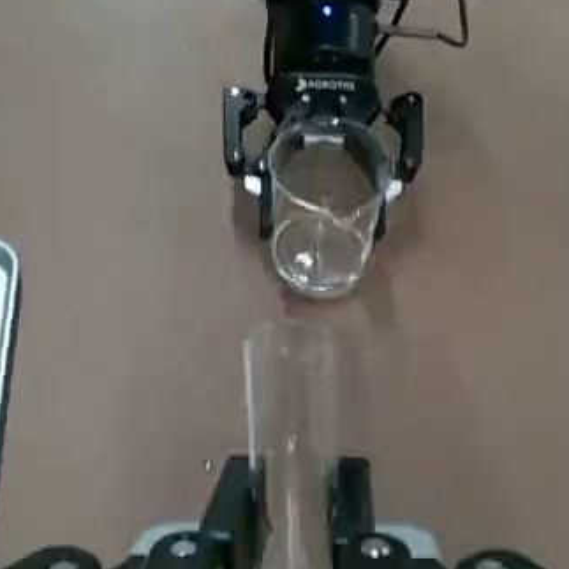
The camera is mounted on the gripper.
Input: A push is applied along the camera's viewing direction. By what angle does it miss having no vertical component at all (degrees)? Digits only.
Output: 56
